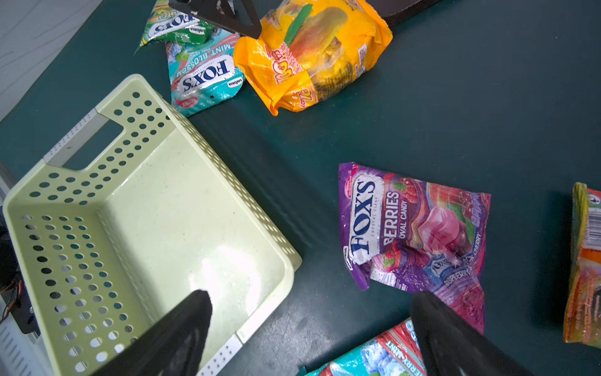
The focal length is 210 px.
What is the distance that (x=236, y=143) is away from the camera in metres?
0.307

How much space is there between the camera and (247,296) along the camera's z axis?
0.248 m

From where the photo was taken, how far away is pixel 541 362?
0.633 feet

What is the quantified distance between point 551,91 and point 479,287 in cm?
24.2

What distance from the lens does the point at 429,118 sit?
0.267 m

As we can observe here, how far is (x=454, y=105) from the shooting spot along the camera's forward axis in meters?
0.266

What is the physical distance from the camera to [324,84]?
258mm

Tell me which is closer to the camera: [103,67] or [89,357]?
[89,357]

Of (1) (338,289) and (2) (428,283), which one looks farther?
(1) (338,289)

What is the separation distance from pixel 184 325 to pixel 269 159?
22.7 centimetres

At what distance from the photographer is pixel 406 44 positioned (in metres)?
0.299

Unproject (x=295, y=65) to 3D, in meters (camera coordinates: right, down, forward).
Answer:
(-0.014, -0.135, 0.261)

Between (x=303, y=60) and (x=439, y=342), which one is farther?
(x=303, y=60)

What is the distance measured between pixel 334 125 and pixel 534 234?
0.244 m

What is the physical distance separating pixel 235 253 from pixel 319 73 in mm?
231

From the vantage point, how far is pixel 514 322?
0.204 metres

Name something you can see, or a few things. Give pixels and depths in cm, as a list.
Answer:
- basket [65, 201]: 28.6 cm
- purple candy bag [413, 234]: 19.5 cm
- desk [455, 113]: 26.3 cm

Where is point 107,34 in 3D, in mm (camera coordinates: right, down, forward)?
(-405, -279, 424)
